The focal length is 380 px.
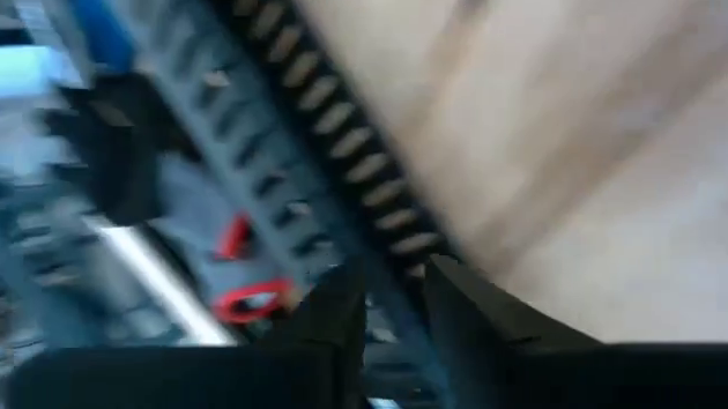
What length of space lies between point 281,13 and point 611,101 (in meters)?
0.140

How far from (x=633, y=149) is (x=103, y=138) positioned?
26.6 centimetres

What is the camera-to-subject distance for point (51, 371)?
35mm

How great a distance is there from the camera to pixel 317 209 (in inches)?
5.87

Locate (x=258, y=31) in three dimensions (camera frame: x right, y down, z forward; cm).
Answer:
(-5.0, -8.2, 17.7)

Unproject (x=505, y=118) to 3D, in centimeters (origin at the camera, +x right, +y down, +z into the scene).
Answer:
(5.2, -3.2, 13.6)

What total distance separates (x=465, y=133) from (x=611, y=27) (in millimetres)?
57

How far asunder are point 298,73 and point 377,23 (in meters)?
0.042

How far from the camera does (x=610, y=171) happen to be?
0.123 metres

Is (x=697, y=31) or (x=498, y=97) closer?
(x=697, y=31)

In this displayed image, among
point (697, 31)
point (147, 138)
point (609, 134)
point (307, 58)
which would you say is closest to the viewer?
point (697, 31)

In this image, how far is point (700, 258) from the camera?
0.117m

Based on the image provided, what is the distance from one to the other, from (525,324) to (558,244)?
0.090m

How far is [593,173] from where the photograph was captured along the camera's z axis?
12.6cm

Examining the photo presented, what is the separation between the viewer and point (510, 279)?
160 mm

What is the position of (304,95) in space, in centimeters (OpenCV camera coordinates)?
(-2.7, -4.9, 17.0)

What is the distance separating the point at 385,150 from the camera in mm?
166

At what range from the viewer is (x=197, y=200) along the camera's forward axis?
203 millimetres

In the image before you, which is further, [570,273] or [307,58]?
[307,58]

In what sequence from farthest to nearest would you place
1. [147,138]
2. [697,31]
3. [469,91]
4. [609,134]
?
[147,138] → [469,91] → [609,134] → [697,31]

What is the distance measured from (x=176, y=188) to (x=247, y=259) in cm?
5.4

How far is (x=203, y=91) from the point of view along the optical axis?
0.494 feet

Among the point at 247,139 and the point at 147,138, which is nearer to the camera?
the point at 247,139
